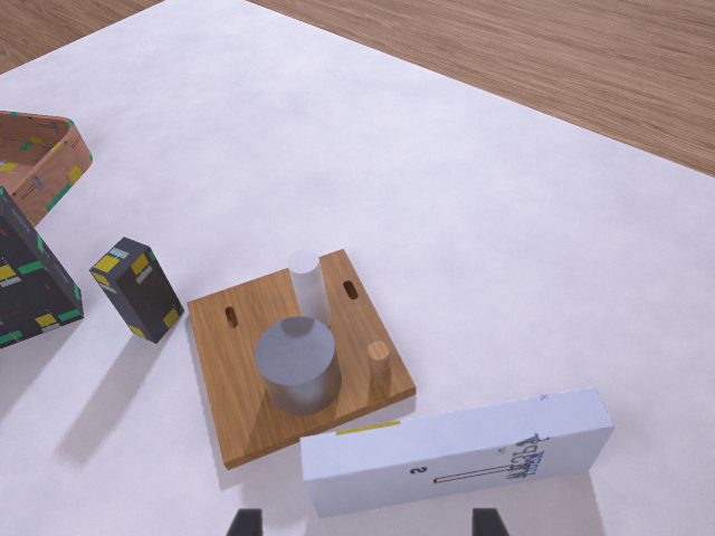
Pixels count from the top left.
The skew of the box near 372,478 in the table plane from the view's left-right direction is 8°.
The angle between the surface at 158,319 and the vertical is 0°.
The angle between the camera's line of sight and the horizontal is 49°.
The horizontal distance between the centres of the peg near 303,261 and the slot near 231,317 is 6.3 centimeters.
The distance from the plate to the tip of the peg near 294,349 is 3.8 centimeters.
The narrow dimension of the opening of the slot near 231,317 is 0.7 centimeters.
